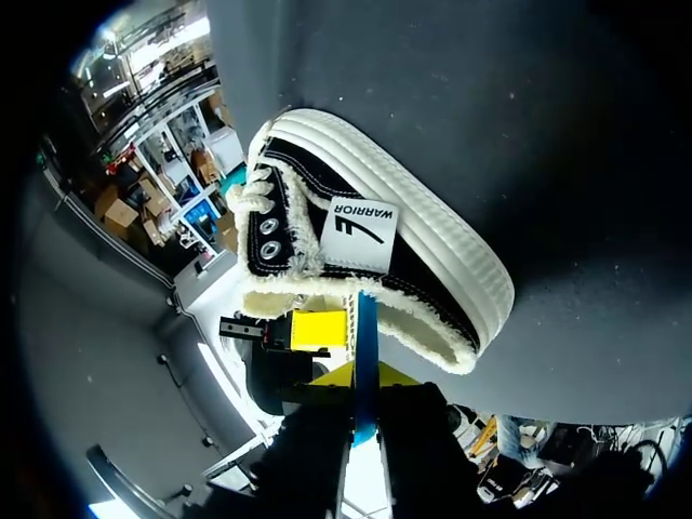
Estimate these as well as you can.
the shoe seen at (377,265) camera depth (inches): 4
the spot at pixel (182,289) camera range (inches): 104
range the spot at pixel (306,162) to the shoe seen at (377,265) (inches): 3
the spot at pixel (224,221) depth estimate (inches): 67
the spot at pixel (212,243) range from camera (inches): 107
distance camera to the spot at pixel (265,152) (inches): 5
measured distance the spot at pixel (182,289) to the spot at pixel (265,152) (inches): 143
viewer distance to the spot at pixel (306,162) (inches): 5
